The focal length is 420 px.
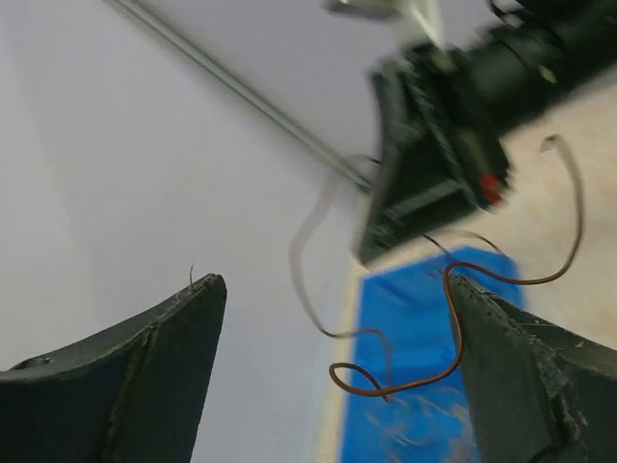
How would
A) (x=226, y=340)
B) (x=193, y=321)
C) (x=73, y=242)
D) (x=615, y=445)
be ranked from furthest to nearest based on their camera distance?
1. (x=226, y=340)
2. (x=73, y=242)
3. (x=193, y=321)
4. (x=615, y=445)

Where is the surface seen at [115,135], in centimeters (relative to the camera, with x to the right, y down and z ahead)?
(-32.8, -16.3, 72.6)

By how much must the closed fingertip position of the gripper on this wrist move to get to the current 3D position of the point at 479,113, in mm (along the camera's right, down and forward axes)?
(80, -81, 62)

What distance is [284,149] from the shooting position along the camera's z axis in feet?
3.162

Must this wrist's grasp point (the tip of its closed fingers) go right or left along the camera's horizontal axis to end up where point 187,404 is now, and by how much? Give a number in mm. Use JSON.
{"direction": "left", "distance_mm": 42}

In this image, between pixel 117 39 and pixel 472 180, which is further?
pixel 117 39

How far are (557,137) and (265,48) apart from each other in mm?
561

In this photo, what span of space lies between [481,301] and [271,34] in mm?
791

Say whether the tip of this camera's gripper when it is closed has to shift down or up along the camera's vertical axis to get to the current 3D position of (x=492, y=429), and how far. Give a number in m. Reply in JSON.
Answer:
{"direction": "down", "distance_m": 0.032}

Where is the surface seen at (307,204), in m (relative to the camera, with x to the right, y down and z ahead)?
(-0.002, -0.061, 0.962)

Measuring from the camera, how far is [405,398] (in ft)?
2.094

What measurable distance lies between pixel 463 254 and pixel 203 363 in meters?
0.518

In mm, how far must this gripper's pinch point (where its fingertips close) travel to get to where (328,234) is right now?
831

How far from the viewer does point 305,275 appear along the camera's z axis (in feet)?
2.966

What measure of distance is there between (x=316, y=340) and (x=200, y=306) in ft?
2.559

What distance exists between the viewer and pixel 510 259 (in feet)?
1.874

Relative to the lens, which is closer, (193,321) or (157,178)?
(193,321)

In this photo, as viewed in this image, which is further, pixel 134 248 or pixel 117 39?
pixel 117 39

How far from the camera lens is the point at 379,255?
0.260 metres

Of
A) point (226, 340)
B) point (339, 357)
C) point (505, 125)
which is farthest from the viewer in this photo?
point (339, 357)

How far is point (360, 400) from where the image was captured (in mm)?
609

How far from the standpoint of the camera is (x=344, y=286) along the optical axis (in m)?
0.935

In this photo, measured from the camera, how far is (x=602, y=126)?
0.613 metres

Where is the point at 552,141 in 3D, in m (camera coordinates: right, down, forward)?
(0.413, -0.152, 0.675)

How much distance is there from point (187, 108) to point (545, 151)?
0.663 m

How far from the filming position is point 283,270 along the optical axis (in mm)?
873

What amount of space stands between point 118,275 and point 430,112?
1.941ft
